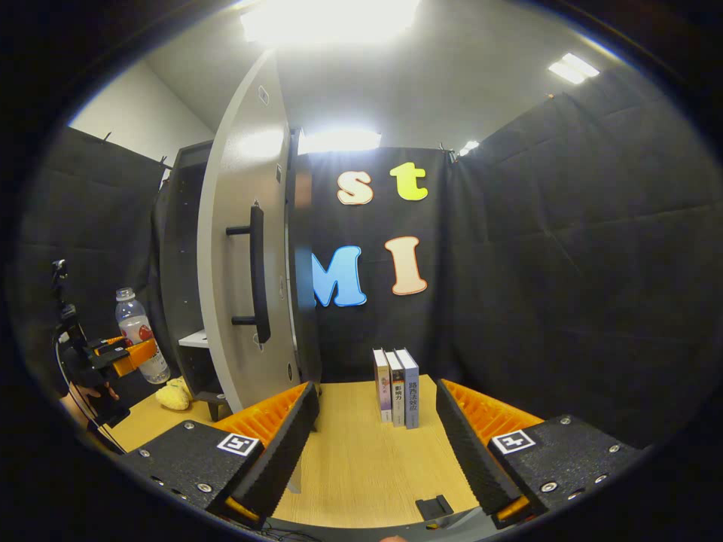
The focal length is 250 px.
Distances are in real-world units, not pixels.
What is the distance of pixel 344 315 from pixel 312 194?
2.197ft

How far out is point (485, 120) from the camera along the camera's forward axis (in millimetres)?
1806

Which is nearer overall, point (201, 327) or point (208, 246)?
point (208, 246)

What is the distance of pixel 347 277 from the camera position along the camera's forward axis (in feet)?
3.43

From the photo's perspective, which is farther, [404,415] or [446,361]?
[446,361]

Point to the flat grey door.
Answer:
[243,264]

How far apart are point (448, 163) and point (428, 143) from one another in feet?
5.46

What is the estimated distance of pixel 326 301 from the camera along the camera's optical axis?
1027mm

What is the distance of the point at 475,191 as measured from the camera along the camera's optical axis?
961 millimetres

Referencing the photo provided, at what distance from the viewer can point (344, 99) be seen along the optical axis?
1851 mm

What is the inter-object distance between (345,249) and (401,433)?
849mm

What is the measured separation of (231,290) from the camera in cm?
20.8

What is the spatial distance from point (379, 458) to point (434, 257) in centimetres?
93.7

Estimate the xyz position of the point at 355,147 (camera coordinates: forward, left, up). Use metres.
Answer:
(1.188, 0.046, 0.785)

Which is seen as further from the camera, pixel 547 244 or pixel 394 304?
pixel 394 304

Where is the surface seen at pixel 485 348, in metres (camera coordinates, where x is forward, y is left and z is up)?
(0.822, -0.492, -0.350)

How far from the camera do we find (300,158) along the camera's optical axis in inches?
21.99

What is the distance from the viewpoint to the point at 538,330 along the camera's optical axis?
60.4 cm
